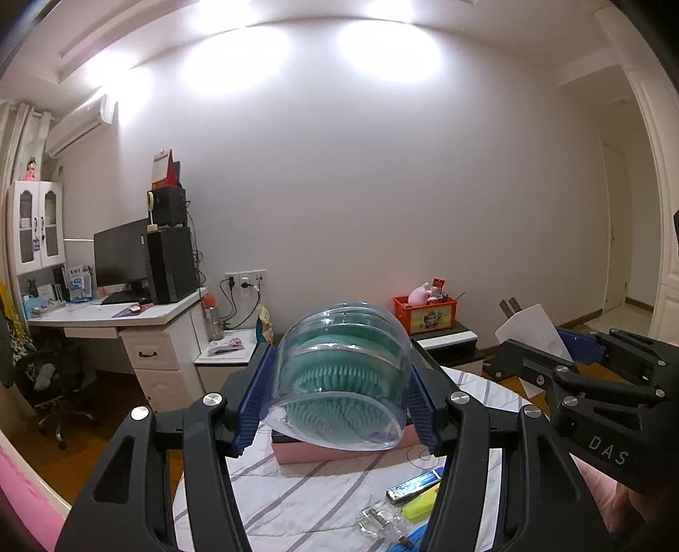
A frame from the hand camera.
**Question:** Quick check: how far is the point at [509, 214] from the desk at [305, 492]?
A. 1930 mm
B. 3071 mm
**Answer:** A. 1930 mm

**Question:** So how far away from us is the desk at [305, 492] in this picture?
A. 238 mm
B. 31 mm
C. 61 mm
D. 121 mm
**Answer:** A. 238 mm

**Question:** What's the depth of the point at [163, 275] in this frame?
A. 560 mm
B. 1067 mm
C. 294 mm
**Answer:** B. 1067 mm

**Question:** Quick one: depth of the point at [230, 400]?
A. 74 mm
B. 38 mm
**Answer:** A. 74 mm

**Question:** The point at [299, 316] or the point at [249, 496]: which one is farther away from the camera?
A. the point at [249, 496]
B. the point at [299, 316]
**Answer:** B. the point at [299, 316]

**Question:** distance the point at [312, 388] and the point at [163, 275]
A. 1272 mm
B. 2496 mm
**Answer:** A. 1272 mm

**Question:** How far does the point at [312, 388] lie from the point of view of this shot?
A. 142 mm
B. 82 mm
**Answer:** B. 82 mm

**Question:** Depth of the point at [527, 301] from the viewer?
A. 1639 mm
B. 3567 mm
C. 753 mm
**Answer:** A. 1639 mm

